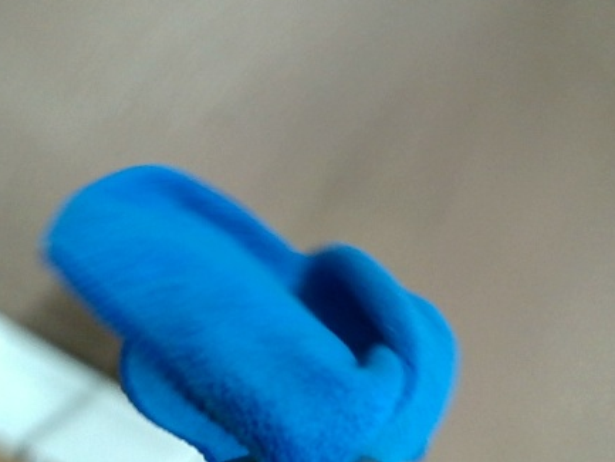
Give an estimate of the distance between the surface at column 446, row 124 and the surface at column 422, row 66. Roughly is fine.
approx. 2in
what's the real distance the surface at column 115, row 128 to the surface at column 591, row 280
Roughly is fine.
approx. 18in
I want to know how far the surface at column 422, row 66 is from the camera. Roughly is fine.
approx. 18in
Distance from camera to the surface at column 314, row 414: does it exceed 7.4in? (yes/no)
no
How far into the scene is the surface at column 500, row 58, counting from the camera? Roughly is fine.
approx. 19in
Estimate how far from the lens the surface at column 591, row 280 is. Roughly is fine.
approx. 21in
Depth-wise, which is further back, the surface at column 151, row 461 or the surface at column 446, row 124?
the surface at column 446, row 124
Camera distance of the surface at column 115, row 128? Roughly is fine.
approx. 15in
